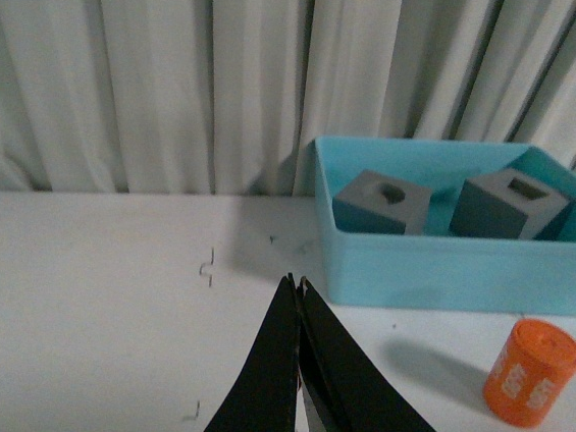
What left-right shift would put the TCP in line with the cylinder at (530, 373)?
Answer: 20.5 centimeters right
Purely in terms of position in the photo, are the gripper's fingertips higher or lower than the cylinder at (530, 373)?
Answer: Higher
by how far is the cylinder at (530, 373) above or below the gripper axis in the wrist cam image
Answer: 20.2 centimeters down
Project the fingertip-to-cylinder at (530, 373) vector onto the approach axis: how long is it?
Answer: Approx. 12.0 centimeters
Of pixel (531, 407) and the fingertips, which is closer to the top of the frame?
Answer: The fingertips
